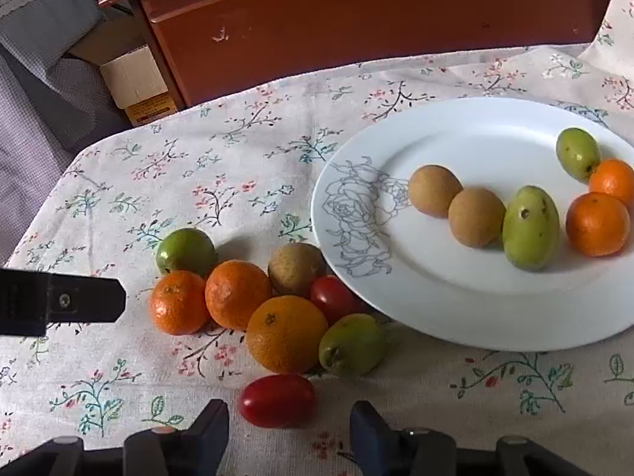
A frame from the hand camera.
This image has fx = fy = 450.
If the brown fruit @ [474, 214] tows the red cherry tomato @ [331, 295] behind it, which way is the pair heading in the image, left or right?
right
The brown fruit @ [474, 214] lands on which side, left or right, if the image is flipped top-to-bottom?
right
